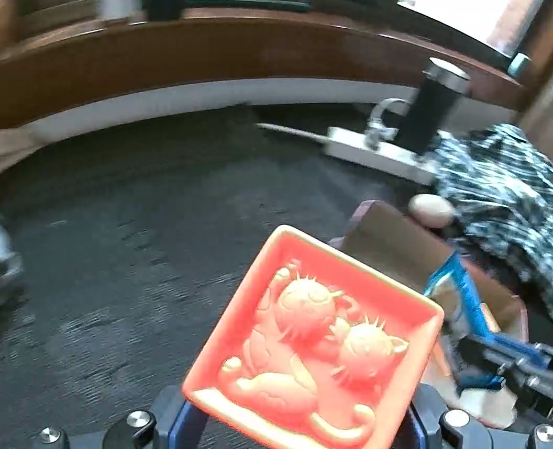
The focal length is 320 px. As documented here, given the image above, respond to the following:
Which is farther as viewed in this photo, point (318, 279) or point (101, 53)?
point (101, 53)

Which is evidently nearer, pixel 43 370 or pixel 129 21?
pixel 43 370

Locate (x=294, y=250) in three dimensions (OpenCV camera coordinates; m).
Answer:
(0.005, 0.007, 0.084)

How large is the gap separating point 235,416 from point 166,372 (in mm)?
214

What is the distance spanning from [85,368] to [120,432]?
217 millimetres

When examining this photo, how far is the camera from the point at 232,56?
453 mm

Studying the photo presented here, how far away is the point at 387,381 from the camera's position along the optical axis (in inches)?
2.74

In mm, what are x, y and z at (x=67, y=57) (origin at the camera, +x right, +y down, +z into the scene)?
(-279, -234, 322)

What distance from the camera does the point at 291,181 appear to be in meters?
0.428

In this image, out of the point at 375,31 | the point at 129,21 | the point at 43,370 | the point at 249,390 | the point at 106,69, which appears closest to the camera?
the point at 249,390

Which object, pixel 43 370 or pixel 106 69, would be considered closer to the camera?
pixel 43 370

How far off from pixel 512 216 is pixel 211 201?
449 millimetres

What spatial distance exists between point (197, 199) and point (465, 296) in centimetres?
30.1

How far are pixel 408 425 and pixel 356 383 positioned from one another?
0.078 feet

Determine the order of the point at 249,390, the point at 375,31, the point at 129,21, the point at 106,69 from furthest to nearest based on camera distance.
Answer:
the point at 375,31
the point at 106,69
the point at 129,21
the point at 249,390

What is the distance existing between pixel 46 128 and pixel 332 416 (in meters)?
0.514

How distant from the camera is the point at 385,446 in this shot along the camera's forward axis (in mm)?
60

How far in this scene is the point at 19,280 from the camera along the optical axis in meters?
0.260

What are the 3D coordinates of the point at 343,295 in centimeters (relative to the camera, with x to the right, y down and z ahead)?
(1.7, 1.8, 7.9)

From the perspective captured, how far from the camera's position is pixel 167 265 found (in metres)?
0.311

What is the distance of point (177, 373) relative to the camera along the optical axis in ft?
0.804

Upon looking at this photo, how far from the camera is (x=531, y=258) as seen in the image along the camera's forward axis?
378mm

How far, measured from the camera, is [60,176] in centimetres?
35.7
